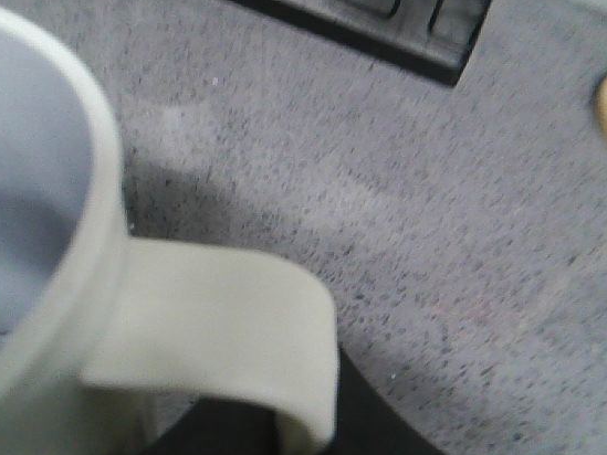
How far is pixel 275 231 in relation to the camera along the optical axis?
0.771 ft

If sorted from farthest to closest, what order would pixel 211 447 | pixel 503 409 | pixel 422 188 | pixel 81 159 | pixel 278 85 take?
pixel 278 85 > pixel 422 188 > pixel 503 409 > pixel 81 159 > pixel 211 447

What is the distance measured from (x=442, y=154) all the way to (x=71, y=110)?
0.733 feet

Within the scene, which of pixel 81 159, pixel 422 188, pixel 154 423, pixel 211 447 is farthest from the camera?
pixel 422 188

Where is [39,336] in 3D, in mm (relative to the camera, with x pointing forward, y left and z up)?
(60, 29, -12)

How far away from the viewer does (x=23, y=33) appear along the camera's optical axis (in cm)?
8.5

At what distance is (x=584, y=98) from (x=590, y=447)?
208mm

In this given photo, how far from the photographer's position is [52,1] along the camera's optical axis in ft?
1.002

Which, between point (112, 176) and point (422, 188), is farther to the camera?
point (422, 188)

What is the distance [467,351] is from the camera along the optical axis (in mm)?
215

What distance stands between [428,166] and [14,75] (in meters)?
0.214

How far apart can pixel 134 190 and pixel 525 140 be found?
0.204 meters

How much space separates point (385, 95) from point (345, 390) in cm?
24.9

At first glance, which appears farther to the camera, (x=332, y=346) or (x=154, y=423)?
(x=154, y=423)

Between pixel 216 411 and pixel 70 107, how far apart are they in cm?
5.2

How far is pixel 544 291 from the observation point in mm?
238

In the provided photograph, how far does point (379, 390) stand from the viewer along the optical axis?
20.1 centimetres

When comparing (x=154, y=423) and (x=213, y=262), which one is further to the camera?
(x=154, y=423)

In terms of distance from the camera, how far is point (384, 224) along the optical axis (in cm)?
24.7

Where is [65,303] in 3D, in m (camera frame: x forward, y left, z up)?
(0.062, 0.027, -0.009)

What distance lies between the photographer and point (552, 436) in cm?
20.0

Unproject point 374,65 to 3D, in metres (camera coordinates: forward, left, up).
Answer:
(0.321, -0.041, 0.095)

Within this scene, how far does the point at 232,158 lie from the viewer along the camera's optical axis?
260 mm
